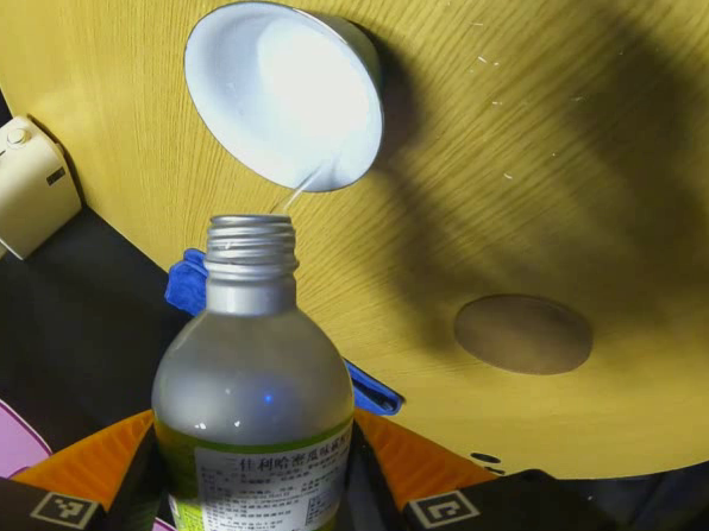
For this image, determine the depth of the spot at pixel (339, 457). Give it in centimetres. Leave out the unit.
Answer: 10.4
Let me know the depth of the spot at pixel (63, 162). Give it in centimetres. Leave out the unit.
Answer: 36.9
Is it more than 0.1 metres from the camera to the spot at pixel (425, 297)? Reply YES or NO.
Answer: YES
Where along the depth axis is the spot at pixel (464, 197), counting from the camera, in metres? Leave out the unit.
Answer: 0.178
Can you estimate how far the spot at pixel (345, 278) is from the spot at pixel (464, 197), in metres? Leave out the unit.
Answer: 0.136
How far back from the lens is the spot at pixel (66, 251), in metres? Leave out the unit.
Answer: 0.444
